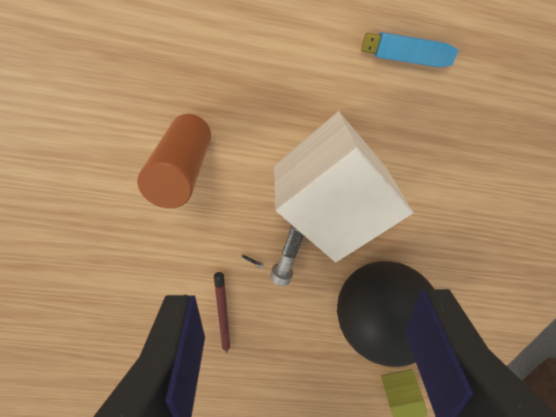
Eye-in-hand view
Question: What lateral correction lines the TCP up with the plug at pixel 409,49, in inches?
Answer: right by 2.1 inches

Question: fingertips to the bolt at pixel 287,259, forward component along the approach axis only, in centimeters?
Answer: 8.8 centimeters

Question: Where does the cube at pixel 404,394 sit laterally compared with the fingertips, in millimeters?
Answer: right by 109 millimeters

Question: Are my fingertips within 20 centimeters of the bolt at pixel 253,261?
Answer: yes

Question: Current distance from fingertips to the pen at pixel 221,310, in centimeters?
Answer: 16.0 centimeters

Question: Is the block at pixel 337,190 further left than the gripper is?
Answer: no

